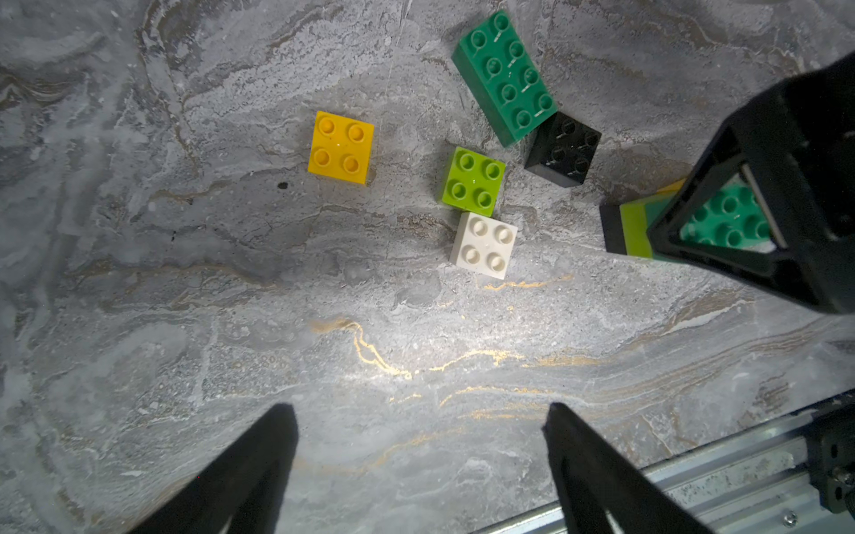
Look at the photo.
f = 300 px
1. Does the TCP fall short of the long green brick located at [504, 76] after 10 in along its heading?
No
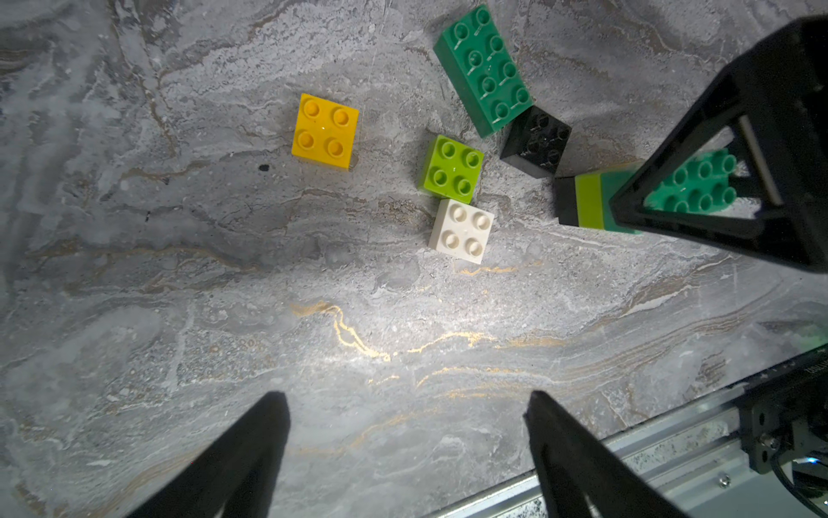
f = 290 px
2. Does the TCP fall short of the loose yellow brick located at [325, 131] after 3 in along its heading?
Yes
